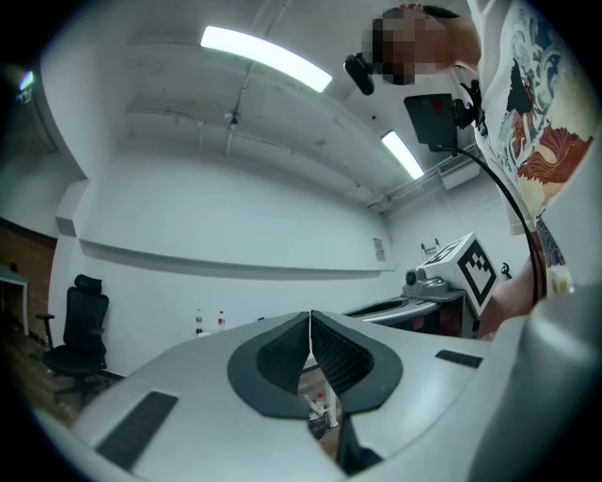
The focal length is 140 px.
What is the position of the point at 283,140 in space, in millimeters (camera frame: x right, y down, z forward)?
(-341, -1469, 1836)

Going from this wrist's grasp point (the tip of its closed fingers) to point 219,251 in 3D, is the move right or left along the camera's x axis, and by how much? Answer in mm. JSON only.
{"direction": "left", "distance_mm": 967}

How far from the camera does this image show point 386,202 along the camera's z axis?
3.158m

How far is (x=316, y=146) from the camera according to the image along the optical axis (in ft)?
6.783

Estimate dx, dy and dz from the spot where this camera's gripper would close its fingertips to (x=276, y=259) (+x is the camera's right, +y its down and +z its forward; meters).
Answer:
(-0.394, 0.186, 1.650)

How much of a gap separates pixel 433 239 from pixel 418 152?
194.5 cm

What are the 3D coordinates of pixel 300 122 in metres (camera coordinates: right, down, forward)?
(-0.090, -1.676, 1.693)

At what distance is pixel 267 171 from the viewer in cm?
209.2

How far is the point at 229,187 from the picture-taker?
1.682 m

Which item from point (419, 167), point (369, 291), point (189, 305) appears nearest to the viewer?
point (189, 305)

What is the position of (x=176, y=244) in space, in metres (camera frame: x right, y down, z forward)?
(-1.366, 0.041, 1.188)

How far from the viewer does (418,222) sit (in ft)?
9.796

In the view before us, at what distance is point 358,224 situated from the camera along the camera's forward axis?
9.722ft

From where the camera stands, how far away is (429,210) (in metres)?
2.763

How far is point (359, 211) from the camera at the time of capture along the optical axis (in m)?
3.144

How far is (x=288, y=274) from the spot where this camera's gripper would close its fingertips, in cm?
189.1

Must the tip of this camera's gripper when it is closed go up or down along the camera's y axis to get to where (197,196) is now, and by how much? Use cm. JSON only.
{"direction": "up", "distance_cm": 58.6}

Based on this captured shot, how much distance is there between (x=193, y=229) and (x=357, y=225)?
284.0cm

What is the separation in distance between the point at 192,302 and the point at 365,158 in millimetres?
3338

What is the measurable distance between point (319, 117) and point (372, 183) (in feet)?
6.048

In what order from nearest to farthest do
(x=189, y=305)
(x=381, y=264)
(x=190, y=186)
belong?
(x=189, y=305), (x=190, y=186), (x=381, y=264)

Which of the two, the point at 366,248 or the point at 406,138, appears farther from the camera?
the point at 366,248

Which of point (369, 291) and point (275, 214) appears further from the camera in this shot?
point (369, 291)

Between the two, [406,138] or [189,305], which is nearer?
[189,305]

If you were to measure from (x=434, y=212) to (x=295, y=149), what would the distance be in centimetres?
332.3

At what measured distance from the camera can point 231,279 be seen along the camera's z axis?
1.539 metres

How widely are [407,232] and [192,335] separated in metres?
4.490
